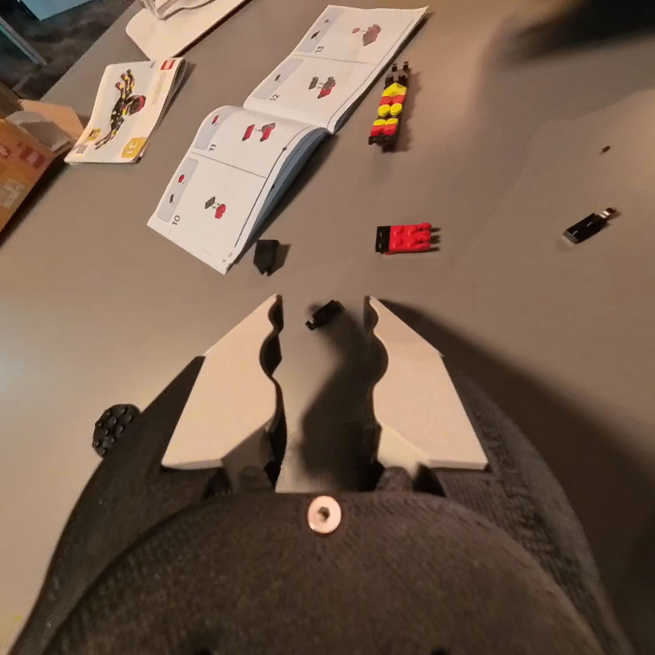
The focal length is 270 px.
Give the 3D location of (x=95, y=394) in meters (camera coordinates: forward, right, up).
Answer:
(0.187, -0.157, -0.046)

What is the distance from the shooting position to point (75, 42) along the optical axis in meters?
2.426

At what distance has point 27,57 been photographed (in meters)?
2.621

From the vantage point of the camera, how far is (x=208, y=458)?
63mm

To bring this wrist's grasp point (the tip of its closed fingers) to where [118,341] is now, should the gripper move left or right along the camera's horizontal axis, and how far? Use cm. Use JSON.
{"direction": "left", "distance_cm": 15.0}

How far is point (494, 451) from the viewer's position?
0.065 m

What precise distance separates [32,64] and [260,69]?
13.550 feet

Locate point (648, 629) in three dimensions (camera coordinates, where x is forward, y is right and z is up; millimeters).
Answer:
(93, 109, -102)

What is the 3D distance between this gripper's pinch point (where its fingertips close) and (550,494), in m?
0.117

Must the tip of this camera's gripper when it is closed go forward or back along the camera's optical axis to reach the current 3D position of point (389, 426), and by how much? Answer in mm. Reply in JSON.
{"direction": "back", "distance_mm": 82}

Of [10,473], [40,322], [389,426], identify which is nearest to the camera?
[389,426]

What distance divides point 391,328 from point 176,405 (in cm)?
7.6

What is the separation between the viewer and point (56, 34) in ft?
8.627

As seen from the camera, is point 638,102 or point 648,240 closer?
point 648,240

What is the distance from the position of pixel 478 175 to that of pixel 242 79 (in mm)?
248

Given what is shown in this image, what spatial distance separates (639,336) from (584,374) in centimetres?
2.9

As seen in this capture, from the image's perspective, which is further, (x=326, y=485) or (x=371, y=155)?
(x=371, y=155)

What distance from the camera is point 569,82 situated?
0.554 ft

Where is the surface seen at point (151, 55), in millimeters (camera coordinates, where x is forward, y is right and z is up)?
(323, -206, 319)

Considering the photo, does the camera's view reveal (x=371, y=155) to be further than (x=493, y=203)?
Yes

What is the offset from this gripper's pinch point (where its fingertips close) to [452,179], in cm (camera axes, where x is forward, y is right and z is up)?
(1.7, 7.7, 7.6)

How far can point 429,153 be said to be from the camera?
180 millimetres

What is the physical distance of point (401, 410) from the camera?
0.075m

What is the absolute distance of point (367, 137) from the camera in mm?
198

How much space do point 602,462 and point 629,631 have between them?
5.3cm

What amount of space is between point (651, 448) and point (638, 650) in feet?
0.219

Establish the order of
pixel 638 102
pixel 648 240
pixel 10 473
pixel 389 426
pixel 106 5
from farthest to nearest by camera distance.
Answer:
pixel 106 5 → pixel 10 473 → pixel 638 102 → pixel 648 240 → pixel 389 426
